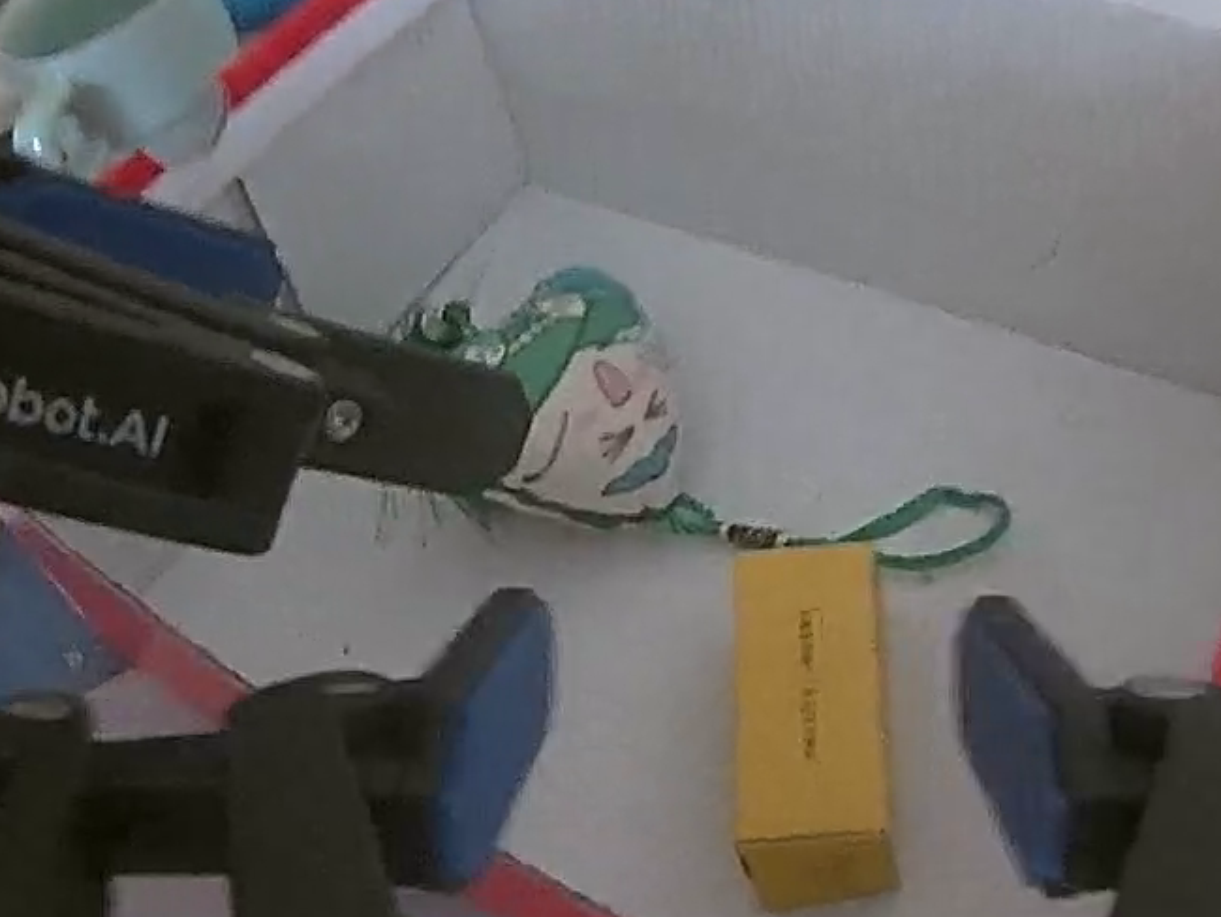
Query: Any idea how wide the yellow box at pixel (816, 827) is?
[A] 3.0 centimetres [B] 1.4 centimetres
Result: [A]
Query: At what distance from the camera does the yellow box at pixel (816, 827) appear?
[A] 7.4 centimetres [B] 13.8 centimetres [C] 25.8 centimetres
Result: [C]
